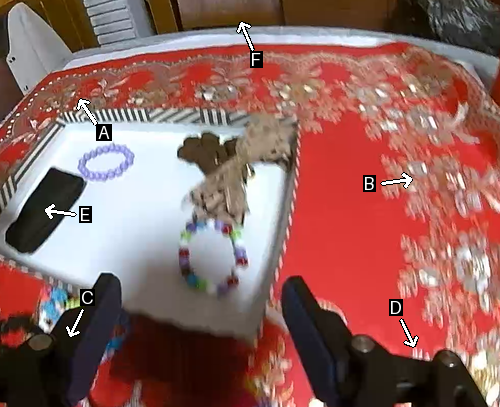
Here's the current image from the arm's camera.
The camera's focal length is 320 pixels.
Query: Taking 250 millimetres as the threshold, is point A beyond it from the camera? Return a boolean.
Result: true
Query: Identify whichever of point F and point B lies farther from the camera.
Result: point F
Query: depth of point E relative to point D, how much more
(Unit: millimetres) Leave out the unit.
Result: 76
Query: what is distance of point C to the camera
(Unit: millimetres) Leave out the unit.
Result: 72
